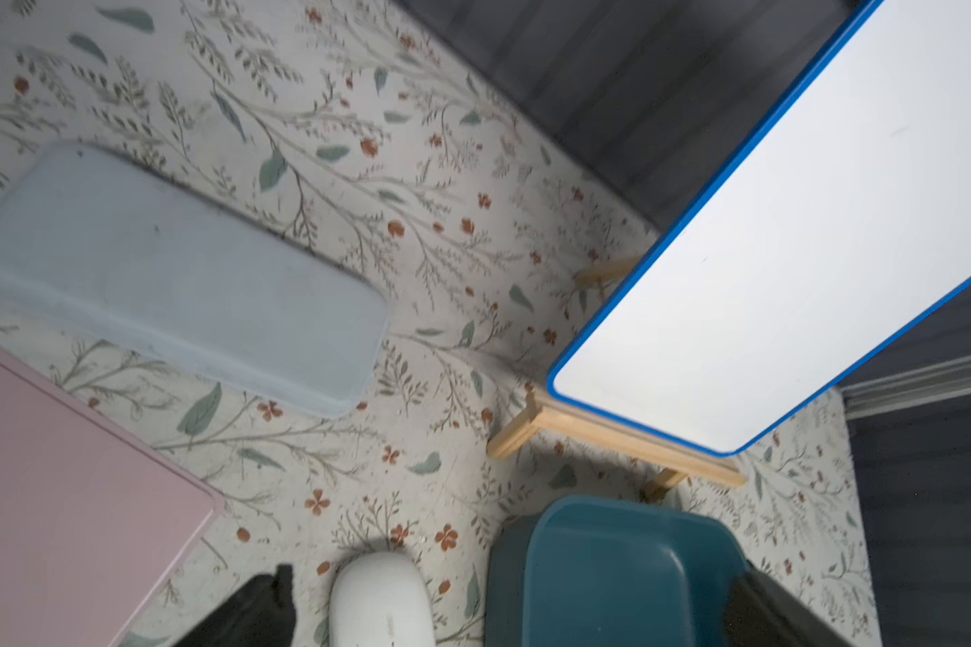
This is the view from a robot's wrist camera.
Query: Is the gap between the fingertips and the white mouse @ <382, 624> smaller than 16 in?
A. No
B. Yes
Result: B
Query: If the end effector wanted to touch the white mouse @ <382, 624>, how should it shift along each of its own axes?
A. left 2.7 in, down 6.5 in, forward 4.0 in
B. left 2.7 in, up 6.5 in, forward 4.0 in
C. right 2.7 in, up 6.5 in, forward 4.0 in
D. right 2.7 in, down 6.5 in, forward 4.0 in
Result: A
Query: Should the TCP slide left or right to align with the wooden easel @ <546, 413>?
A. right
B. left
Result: A
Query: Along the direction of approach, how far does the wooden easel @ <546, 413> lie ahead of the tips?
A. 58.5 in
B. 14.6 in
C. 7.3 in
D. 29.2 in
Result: C
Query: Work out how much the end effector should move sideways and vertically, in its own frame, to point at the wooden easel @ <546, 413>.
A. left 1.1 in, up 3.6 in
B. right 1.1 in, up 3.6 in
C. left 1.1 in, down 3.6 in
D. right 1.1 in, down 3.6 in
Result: D
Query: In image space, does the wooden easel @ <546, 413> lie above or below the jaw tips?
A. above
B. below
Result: A
